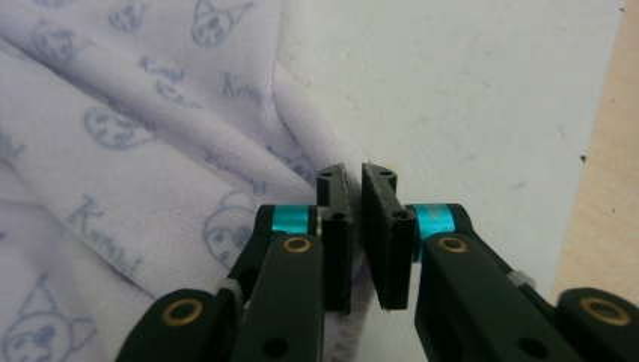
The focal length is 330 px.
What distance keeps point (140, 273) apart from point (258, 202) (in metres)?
0.044

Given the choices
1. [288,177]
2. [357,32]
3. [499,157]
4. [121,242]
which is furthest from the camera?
[357,32]

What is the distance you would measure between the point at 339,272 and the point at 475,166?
9.3 centimetres

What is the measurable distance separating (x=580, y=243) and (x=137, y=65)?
222 mm

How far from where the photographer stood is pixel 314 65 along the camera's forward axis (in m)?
0.165

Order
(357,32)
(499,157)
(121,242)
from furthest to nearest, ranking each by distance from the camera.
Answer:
(357,32), (499,157), (121,242)

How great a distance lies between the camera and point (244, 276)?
70mm

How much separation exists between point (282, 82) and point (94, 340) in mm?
114

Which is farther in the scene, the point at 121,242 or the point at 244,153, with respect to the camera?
the point at 244,153

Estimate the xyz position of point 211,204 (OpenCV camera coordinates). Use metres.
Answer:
(-0.038, 0.009, 0.117)

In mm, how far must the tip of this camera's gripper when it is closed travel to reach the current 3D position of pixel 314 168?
21

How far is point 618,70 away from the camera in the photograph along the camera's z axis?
8.02 inches

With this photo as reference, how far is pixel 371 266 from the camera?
0.092 m

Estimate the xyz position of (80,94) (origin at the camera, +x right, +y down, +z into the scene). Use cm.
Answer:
(-10.1, -3.6, 13.7)

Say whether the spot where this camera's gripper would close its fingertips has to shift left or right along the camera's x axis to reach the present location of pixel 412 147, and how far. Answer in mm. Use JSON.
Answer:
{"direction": "right", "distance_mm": 33}

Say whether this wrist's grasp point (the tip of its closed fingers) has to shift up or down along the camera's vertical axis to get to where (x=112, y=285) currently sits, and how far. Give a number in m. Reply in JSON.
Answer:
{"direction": "down", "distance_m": 0.025}

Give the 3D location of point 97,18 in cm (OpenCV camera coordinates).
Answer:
(-11.1, -8.1, 16.3)

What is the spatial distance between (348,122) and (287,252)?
0.094 m

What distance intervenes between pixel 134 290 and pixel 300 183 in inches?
2.50

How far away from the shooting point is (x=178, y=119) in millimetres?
137

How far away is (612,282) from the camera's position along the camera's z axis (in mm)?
138

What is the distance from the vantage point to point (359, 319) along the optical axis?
113 mm

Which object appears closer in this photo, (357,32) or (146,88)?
(146,88)

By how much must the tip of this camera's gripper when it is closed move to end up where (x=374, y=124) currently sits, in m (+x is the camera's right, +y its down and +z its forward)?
(0.017, -0.032, 0.038)

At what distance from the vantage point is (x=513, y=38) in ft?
0.600

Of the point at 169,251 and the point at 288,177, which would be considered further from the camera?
the point at 288,177

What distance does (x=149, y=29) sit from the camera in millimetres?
161
